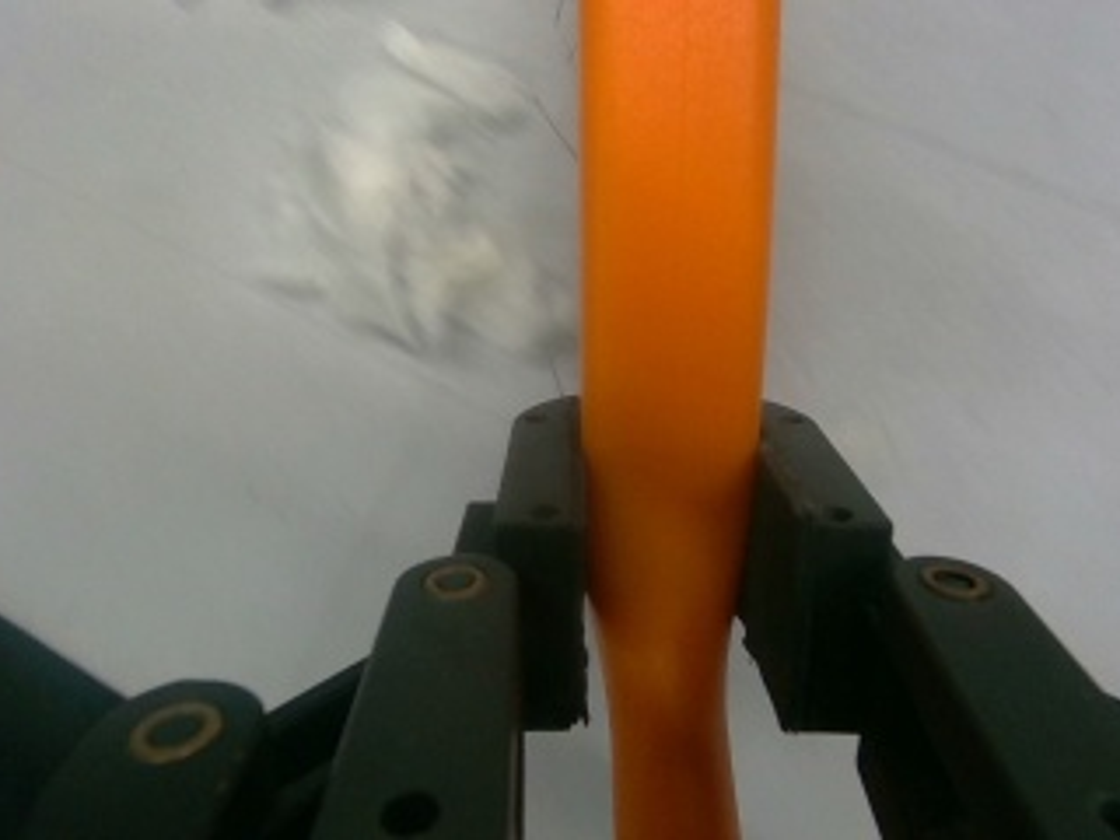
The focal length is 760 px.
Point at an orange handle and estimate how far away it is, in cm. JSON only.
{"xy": [677, 54], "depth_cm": 8.0}
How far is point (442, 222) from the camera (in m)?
0.174
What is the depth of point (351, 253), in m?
0.178
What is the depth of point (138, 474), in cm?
19.1
